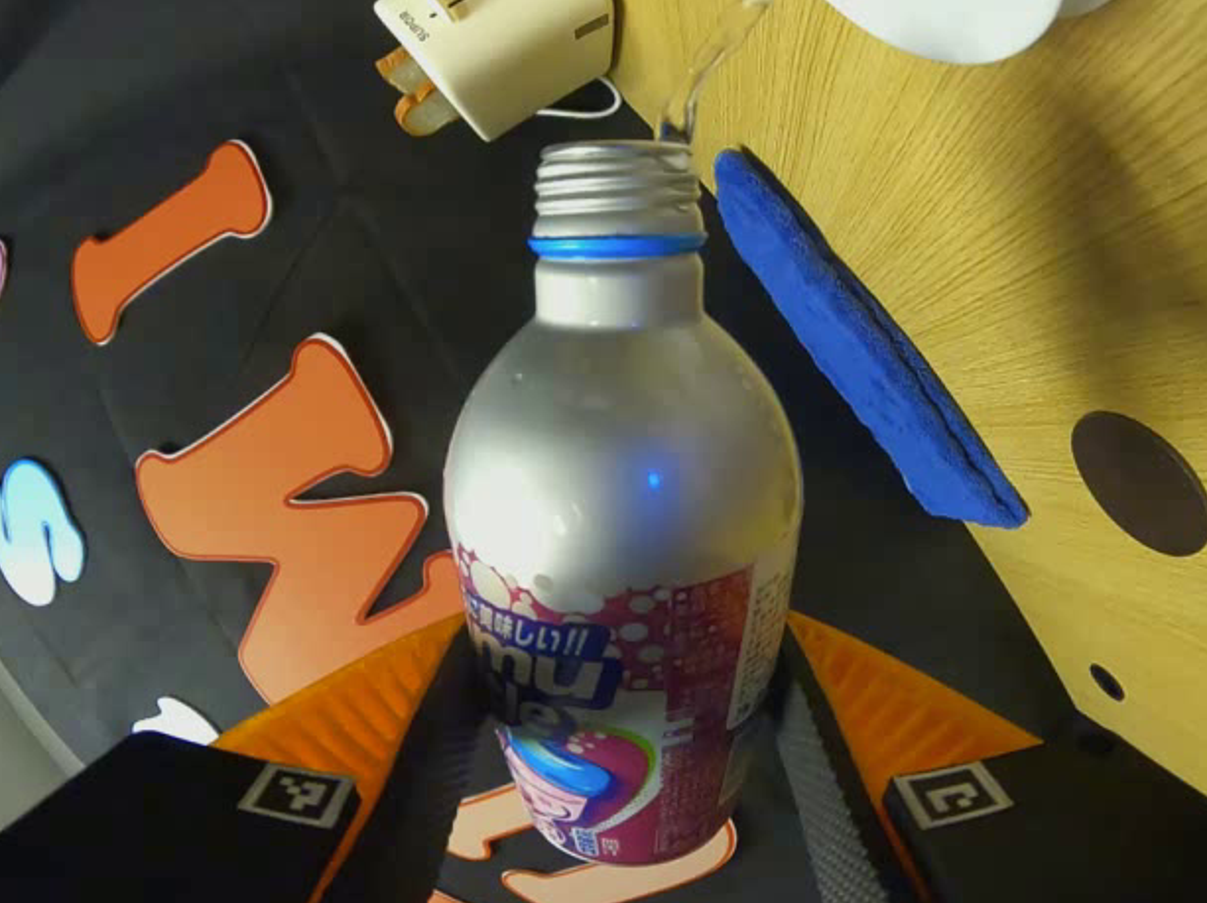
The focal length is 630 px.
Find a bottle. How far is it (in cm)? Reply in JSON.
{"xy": [621, 479], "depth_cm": 8.5}
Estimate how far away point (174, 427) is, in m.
0.532
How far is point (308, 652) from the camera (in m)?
0.505
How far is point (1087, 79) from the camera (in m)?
0.130
